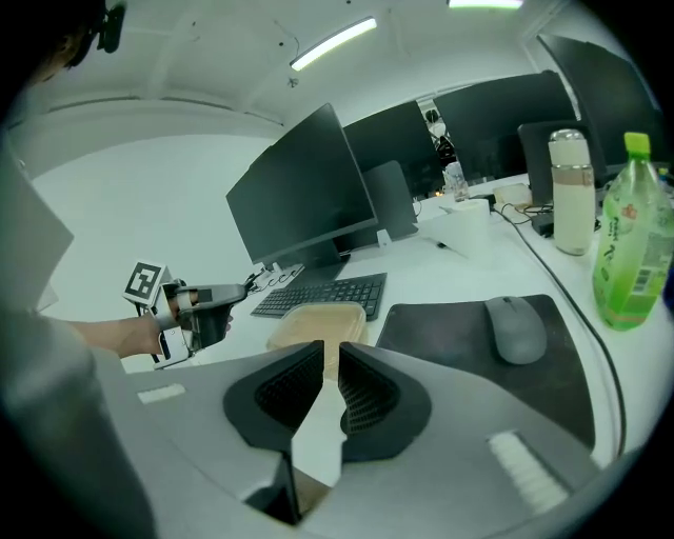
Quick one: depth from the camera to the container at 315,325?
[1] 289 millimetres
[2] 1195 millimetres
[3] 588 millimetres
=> 1
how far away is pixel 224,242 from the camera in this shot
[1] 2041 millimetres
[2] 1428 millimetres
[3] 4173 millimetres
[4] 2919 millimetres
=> 2
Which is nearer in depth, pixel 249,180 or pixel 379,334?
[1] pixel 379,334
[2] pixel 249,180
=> 1
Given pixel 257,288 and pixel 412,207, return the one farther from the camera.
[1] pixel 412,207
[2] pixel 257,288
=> 2
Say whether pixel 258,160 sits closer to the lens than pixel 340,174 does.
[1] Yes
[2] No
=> 2
